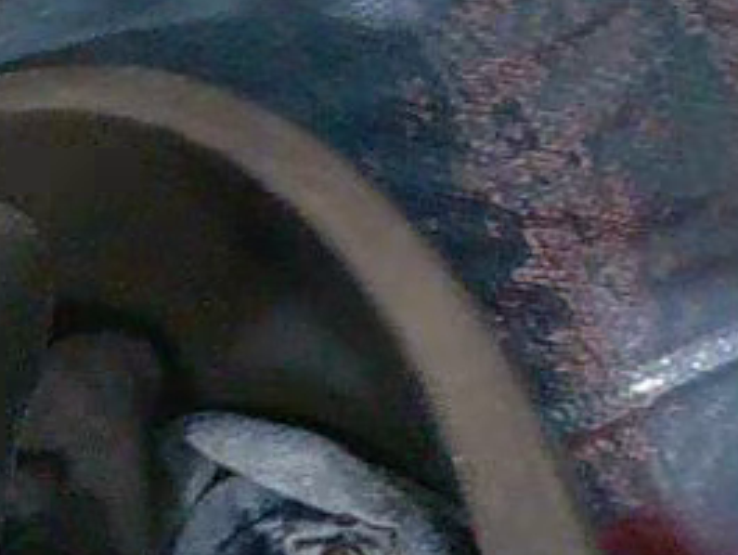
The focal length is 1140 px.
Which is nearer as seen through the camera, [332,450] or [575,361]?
[332,450]

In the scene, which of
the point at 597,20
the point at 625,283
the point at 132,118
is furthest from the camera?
the point at 625,283

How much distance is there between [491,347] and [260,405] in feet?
0.435

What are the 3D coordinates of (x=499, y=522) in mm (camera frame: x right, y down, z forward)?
(15, 29, 140)

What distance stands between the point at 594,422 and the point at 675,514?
0.222 feet

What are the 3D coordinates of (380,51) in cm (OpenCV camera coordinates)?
(0.2, -5.1, 25.5)

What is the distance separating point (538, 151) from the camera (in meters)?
0.285

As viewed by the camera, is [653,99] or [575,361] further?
[575,361]

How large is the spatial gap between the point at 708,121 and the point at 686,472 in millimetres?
148

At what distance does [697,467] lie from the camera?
15.39 inches

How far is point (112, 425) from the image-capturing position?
0.810 ft

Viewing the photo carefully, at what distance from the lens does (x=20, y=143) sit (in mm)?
227

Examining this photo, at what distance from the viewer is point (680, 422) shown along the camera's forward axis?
1.223 ft

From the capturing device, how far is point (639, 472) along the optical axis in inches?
15.26

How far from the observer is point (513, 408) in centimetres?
14.8

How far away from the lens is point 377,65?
257mm

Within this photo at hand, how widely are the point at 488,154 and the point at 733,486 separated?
18.4 centimetres

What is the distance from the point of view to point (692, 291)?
0.328 m

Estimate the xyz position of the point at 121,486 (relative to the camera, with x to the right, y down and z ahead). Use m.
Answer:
(-0.053, 0.044, 0.246)

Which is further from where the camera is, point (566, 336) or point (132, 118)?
point (566, 336)

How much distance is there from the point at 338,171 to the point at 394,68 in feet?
0.236

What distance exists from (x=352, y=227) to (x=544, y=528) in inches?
2.46

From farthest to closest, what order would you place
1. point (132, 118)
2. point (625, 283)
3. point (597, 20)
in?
1. point (625, 283)
2. point (597, 20)
3. point (132, 118)
